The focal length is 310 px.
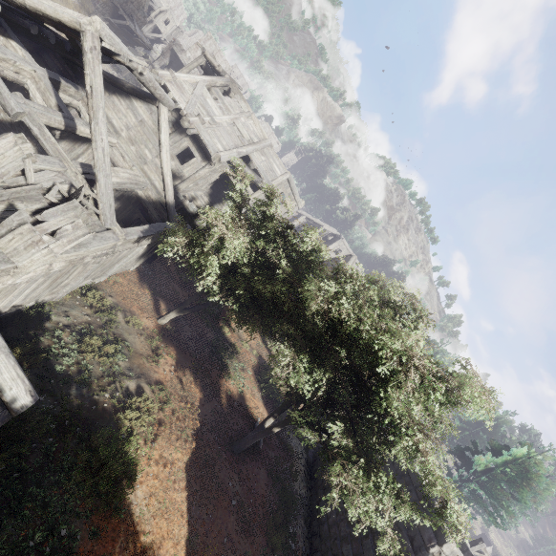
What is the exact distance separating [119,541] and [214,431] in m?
4.60

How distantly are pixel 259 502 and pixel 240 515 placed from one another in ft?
4.05

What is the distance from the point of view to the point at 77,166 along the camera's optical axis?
938 cm

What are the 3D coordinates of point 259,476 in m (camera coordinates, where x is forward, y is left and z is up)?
(11.49, 0.70, -7.37)

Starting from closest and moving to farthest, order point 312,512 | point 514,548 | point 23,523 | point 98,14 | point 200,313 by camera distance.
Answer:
point 23,523 → point 312,512 → point 200,313 → point 98,14 → point 514,548

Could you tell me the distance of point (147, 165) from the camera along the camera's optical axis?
1317cm

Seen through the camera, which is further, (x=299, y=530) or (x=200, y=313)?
(x=200, y=313)

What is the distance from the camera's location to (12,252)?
577cm

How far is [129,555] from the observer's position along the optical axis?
6.64 meters

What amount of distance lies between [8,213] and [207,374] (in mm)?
9009

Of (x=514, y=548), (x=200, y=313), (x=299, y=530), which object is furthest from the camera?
(x=514, y=548)

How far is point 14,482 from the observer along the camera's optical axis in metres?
6.00

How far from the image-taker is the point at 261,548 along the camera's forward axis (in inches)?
384

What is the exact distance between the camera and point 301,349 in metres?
9.95

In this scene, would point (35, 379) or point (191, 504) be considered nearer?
point (35, 379)

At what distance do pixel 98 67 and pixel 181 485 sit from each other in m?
11.7

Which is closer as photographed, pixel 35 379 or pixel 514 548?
pixel 35 379

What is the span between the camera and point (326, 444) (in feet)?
28.4

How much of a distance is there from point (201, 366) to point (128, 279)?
210 inches

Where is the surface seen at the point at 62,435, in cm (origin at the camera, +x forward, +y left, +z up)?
(728, 512, -373)

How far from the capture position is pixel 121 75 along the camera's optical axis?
3187 centimetres

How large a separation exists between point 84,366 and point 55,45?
11.2m

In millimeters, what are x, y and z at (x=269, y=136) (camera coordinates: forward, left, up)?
(48993, 1328, 22952)
